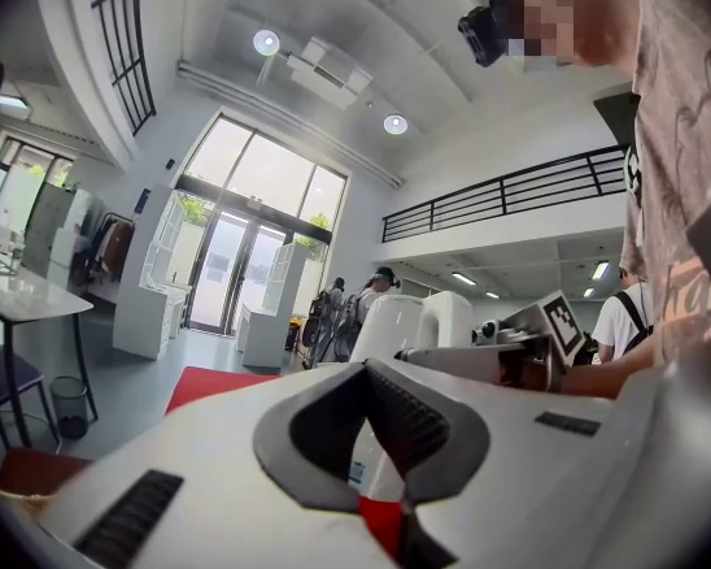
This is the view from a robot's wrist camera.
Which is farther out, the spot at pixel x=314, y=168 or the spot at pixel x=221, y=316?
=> The spot at pixel x=314, y=168
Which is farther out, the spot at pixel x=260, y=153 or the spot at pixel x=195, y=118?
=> The spot at pixel x=260, y=153
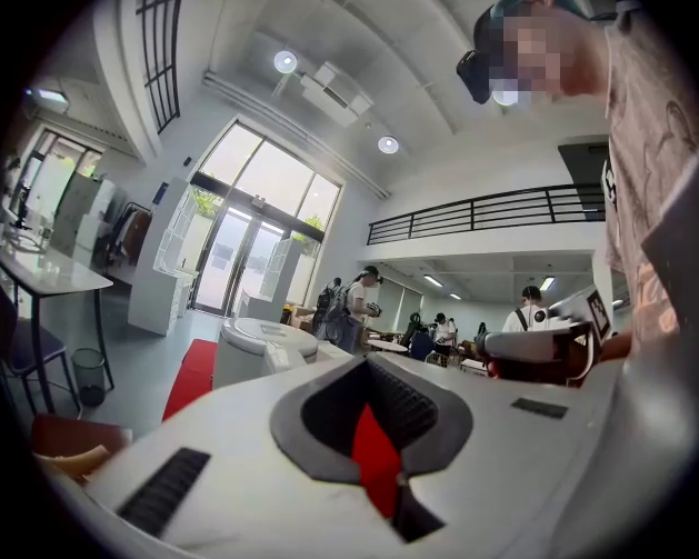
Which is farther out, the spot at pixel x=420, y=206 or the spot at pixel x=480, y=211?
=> The spot at pixel x=420, y=206
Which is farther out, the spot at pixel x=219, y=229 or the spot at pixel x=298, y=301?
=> The spot at pixel x=298, y=301
